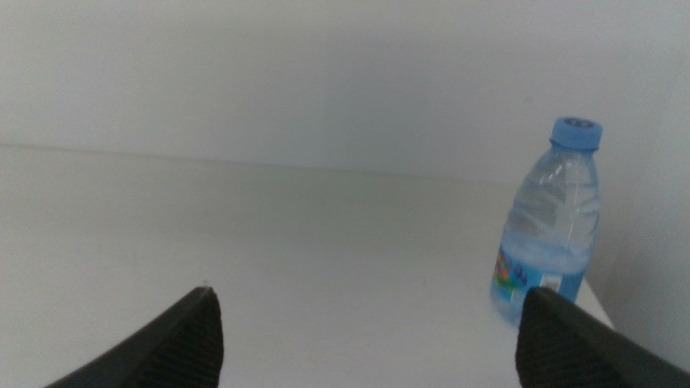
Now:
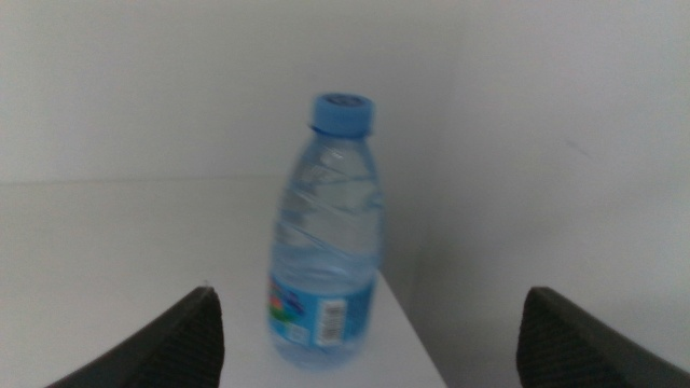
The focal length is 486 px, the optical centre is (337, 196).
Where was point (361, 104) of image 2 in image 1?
[591, 126]
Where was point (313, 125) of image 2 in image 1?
[552, 139]
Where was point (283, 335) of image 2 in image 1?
[505, 300]
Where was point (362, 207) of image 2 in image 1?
[585, 207]
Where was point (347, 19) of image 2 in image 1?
[569, 50]
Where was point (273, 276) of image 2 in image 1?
[504, 252]
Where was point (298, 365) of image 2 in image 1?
[516, 324]
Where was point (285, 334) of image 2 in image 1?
[507, 299]
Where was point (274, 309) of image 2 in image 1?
[501, 279]
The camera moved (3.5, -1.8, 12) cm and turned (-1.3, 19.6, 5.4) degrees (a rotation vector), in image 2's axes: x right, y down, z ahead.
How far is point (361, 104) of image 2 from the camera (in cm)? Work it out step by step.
Match in image 1: (591, 126)
Lens distortion: small
Corrected for the turn = (591, 126) rotated by (1.3, -19.6, -5.4) degrees = (399, 109)
Parallax in x = 399 - 361 = 38 px
Pixels from centre = 399 - 337 = 62 px
Depth = (focal length × move right - pixels from centre × move ahead) / parallax = (486 × 3.5 - 62 × 12) / 38 = (1701 - 744) / 38 = 957 / 38 = 25.2 cm
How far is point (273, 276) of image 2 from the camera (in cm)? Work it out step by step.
Match in image 1: (504, 252)
Lens distortion: small
Corrected for the turn = (504, 252) rotated by (1.3, -19.6, -5.4) degrees = (335, 231)
Parallax in x = 335 - 273 = 62 px
Pixels from centre = 335 - 337 = -2 px
Depth = (focal length × move right - pixels from centre × move ahead) / parallax = (486 × 3.5 - (-2) × 12) / 62 = (1701 - (-24)) / 62 = 1725 / 62 = 27.8 cm
